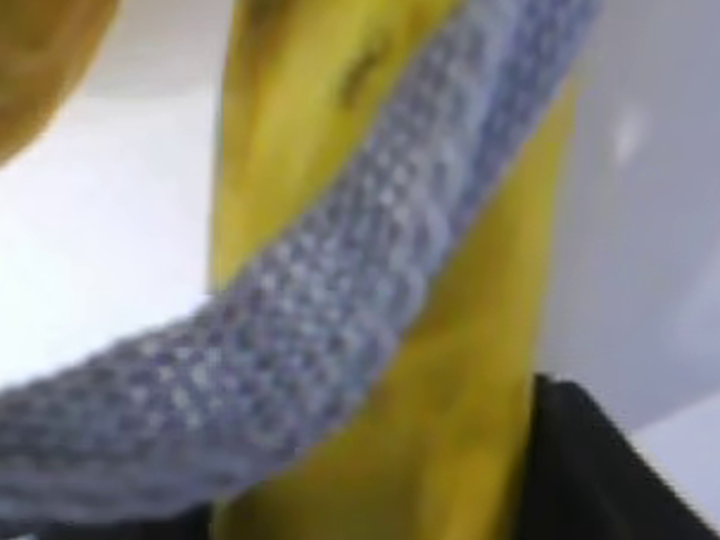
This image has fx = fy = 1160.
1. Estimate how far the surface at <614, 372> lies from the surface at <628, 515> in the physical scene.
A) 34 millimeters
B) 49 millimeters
B)
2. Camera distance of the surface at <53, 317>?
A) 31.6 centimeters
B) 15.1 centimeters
B)
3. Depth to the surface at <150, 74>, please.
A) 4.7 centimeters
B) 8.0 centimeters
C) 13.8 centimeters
C)
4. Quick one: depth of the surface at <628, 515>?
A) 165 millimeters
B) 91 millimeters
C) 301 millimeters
B)
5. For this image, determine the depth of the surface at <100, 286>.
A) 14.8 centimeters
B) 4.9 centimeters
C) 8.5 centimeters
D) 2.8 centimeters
A)
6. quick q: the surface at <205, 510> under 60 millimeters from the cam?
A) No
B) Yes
A)
